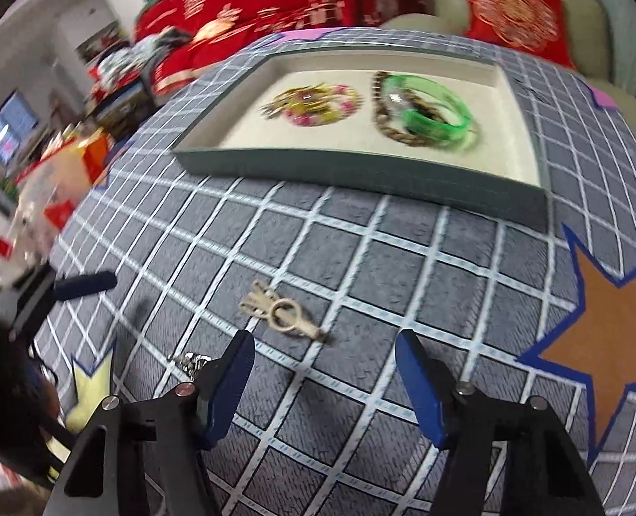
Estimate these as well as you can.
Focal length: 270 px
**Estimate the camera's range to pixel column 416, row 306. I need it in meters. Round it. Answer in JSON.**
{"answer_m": 0.13}

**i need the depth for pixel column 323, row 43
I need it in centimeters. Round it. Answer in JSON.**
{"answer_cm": 35}

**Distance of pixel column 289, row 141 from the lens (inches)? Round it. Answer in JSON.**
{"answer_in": 9}

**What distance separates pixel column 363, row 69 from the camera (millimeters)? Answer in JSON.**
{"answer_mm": 270}

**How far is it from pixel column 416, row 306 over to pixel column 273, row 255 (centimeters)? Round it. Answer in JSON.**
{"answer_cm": 9}

